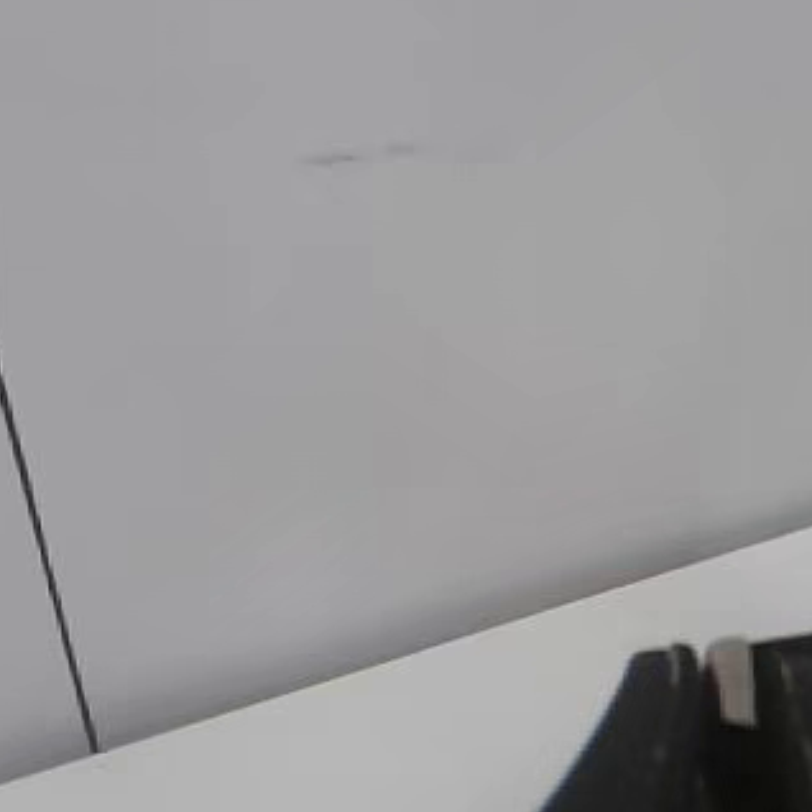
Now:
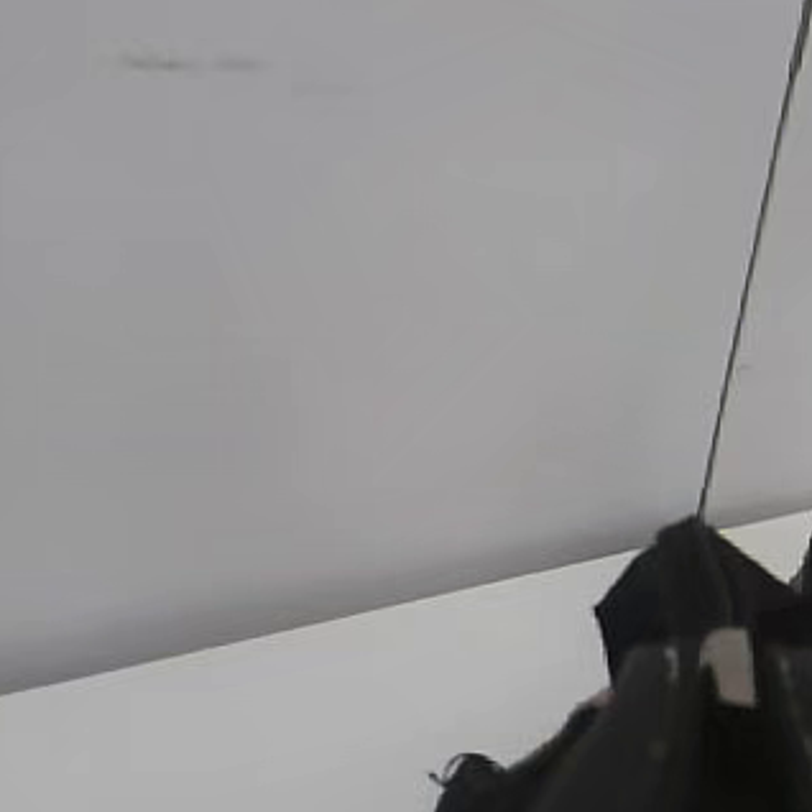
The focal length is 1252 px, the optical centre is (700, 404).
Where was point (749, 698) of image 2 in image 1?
on the gripper
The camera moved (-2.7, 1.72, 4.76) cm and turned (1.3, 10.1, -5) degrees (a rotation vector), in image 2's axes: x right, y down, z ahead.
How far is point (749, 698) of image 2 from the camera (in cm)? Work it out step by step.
In image 1: it moves with the camera, so can't triangulate
Depth ≈ 10.6 cm
